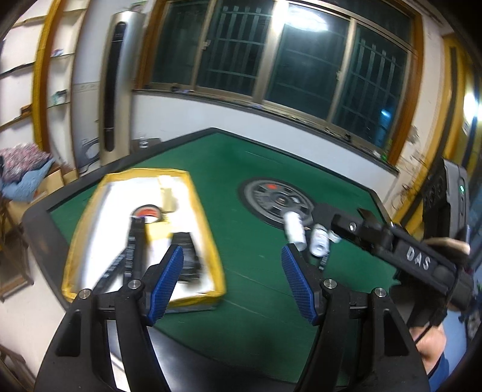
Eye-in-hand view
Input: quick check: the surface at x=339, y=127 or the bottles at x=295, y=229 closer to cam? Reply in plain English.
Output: The nearer one is the bottles at x=295, y=229.
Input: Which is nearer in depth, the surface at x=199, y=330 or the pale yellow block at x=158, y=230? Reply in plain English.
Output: Looks like the surface at x=199, y=330.
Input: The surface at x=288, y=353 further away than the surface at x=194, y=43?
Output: no
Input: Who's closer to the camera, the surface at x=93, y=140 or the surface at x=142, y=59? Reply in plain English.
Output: The surface at x=142, y=59, by the look of it.
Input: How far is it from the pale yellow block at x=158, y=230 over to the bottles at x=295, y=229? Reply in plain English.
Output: Close to 23.5cm.
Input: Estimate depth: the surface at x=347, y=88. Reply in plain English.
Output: 112.0cm from the camera.
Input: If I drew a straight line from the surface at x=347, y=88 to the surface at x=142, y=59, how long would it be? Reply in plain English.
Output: About 197.7cm.
